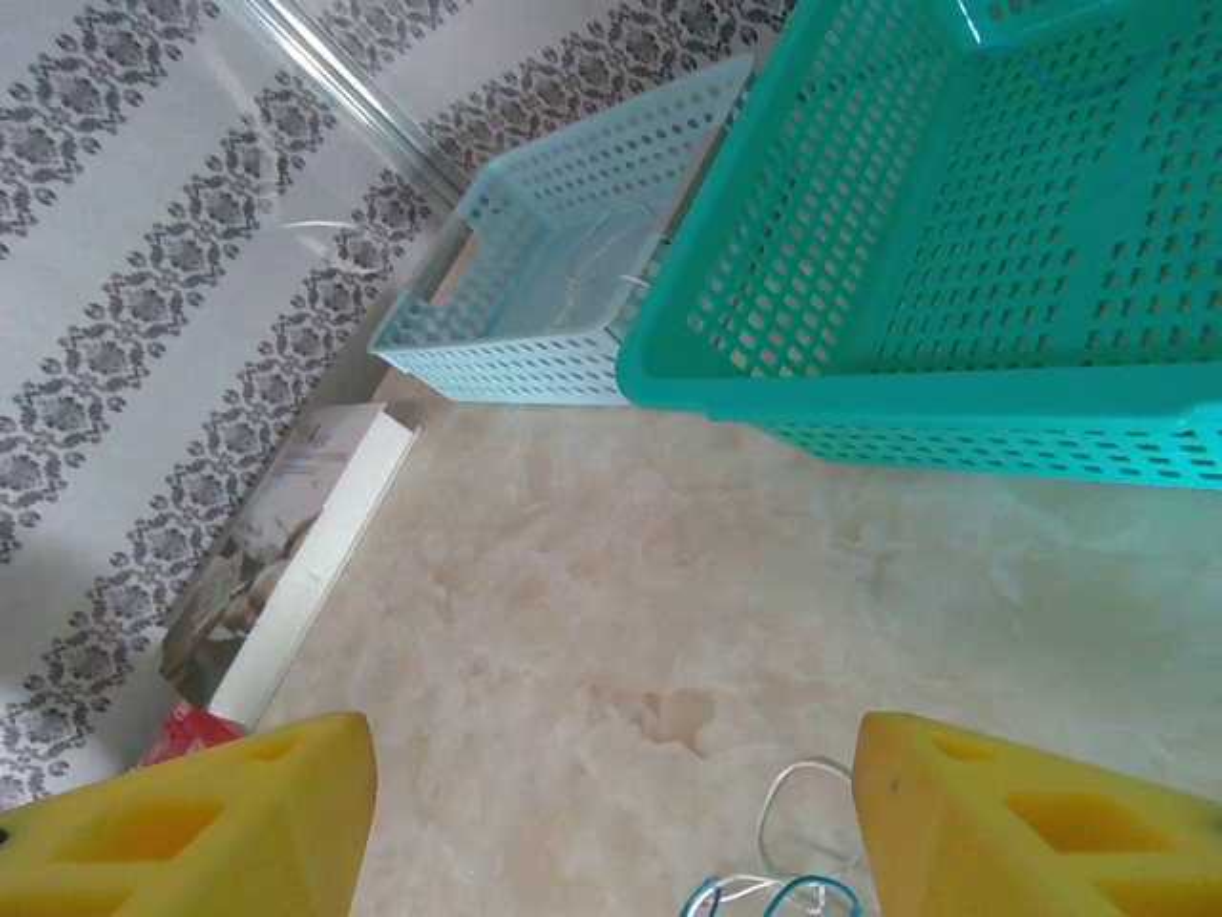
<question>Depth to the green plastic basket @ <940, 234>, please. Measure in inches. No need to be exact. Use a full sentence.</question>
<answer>The scene depth at the green plastic basket @ <940, 234> is 15 in.</answer>
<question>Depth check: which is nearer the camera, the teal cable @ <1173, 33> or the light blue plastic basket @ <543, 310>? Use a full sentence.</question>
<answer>Weighing the teal cable @ <1173, 33> against the light blue plastic basket @ <543, 310> for camera distance, the nearer is the teal cable.</answer>
